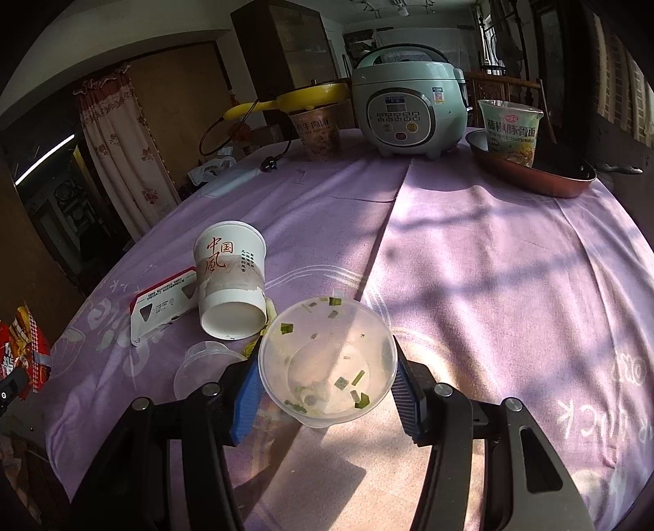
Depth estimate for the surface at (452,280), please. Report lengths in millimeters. 189 millimetres
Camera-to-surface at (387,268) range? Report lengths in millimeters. 216 millimetres
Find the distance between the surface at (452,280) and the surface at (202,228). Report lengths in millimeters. 380 millimetres
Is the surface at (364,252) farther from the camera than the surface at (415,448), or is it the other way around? the surface at (364,252)
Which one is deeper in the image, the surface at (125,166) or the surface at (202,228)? the surface at (125,166)
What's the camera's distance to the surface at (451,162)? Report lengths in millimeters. 358 millimetres
